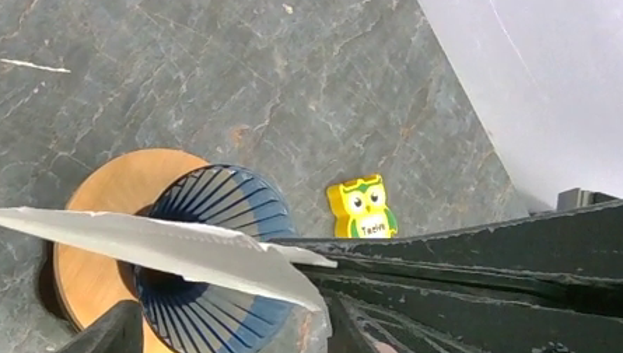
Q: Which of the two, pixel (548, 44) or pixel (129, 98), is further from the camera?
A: Pixel (548, 44)
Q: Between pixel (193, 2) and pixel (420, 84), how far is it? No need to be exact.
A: Approximately 241 mm
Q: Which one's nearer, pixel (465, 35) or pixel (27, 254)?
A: Pixel (27, 254)
